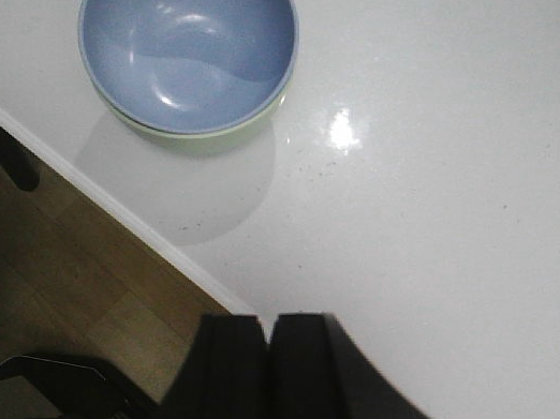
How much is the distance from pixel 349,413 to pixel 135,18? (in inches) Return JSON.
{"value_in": 13.6}

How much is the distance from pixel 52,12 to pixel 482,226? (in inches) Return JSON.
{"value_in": 14.5}

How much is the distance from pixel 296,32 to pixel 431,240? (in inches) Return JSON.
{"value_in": 6.4}

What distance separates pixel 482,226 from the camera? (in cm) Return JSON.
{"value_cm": 36.2}

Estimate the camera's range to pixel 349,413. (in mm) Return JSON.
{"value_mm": 78}

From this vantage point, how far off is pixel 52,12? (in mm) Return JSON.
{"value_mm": 423}

